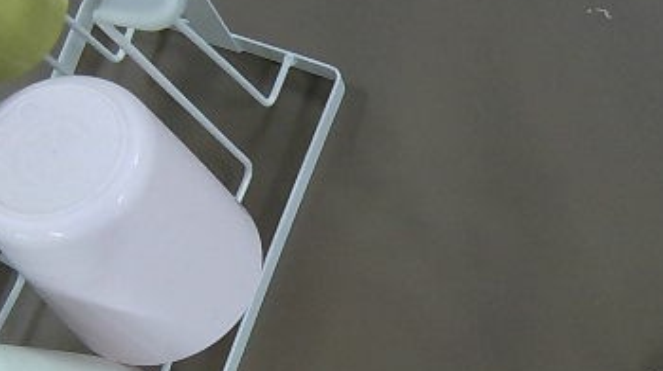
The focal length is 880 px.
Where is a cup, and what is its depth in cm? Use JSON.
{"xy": [95, 201], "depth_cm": 24.3}
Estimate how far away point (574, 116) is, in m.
0.41
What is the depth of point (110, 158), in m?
0.25
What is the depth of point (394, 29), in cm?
42.1
